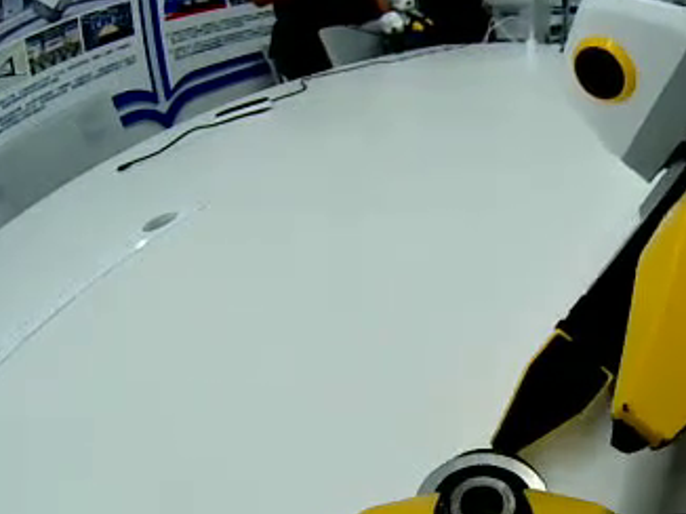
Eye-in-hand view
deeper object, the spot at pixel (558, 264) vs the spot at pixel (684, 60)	The spot at pixel (558, 264)
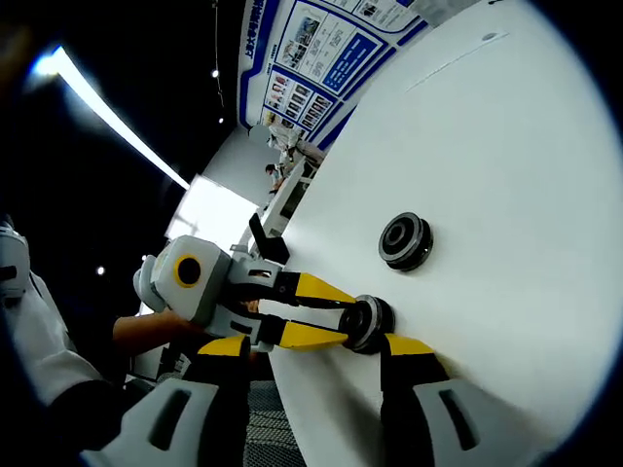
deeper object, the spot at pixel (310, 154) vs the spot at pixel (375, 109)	The spot at pixel (310, 154)
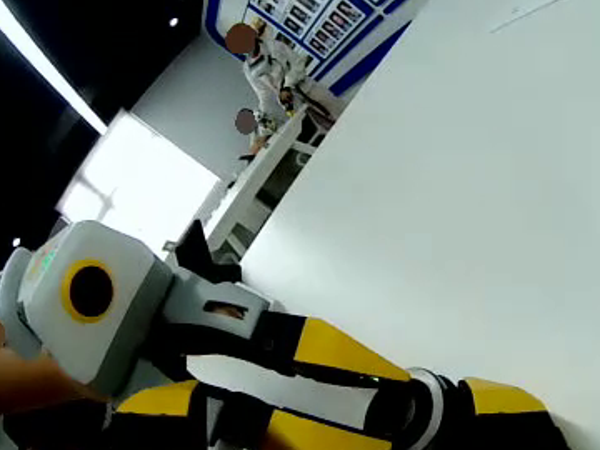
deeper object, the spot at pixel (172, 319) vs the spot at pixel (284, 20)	The spot at pixel (284, 20)
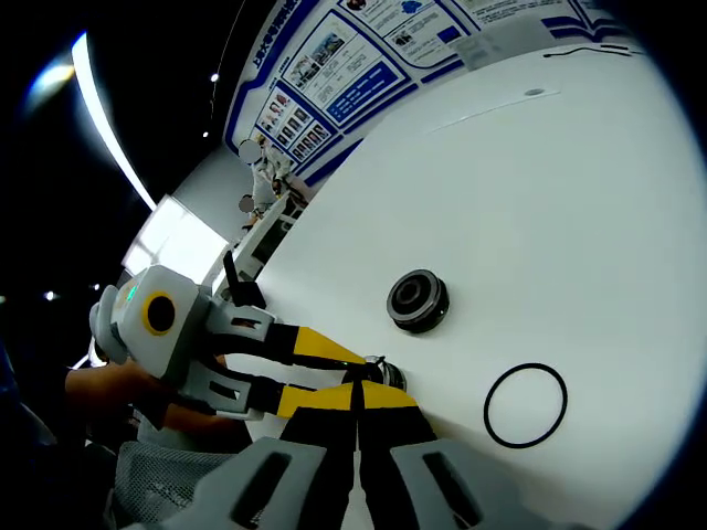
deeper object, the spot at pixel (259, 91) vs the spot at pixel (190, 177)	The spot at pixel (190, 177)
